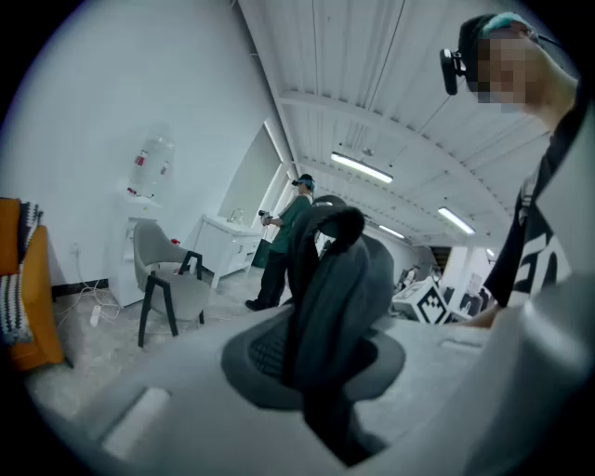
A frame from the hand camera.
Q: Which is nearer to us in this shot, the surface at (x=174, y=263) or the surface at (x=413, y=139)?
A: the surface at (x=174, y=263)
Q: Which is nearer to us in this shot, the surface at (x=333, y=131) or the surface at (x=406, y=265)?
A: the surface at (x=333, y=131)
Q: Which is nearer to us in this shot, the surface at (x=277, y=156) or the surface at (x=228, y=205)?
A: the surface at (x=228, y=205)
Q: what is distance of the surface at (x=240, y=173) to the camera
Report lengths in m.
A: 2.24 metres
